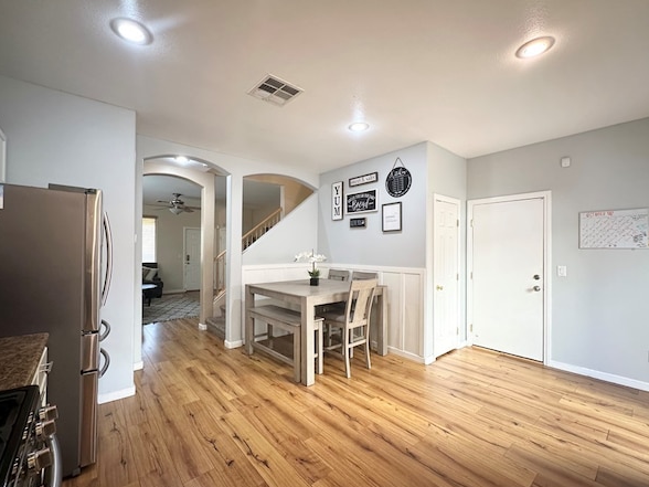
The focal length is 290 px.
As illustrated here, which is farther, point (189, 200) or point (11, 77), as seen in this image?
point (189, 200)

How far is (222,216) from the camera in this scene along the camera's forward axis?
8.95 m

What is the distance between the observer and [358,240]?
4.21m

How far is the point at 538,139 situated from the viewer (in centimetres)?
340

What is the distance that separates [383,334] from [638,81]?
316 cm

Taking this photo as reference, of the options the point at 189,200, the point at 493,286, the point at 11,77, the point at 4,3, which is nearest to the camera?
the point at 4,3

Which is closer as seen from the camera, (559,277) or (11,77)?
(11,77)

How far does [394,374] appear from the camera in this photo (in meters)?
3.14

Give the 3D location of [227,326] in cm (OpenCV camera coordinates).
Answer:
(-130, 111, 386)

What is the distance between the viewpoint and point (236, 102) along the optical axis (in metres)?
2.47

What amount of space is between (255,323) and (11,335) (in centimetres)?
288

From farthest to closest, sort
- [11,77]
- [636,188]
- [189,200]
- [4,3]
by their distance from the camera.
1. [189,200]
2. [636,188]
3. [11,77]
4. [4,3]

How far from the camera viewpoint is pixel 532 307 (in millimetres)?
3527

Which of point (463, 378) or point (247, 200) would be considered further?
point (247, 200)

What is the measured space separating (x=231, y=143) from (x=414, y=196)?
2.25 metres

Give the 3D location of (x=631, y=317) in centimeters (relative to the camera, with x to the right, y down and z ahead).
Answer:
(291, 70, 290)

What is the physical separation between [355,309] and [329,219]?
1.83 m

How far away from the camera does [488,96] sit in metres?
2.43

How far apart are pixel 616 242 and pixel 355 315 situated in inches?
104

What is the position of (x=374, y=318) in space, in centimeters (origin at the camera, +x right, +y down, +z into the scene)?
(65, 99, 389)

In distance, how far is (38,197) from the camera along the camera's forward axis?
1.54 metres

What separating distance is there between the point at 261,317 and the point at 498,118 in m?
3.20

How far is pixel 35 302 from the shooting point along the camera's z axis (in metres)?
1.50
